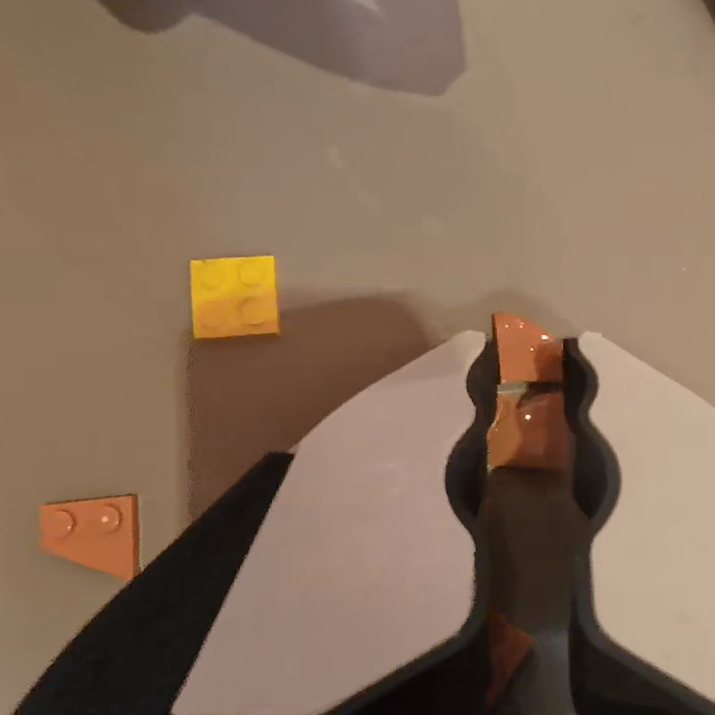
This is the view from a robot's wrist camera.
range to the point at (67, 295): 16 cm
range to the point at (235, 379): 15 cm
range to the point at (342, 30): 17 cm
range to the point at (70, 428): 15 cm
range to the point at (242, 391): 15 cm
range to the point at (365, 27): 17 cm
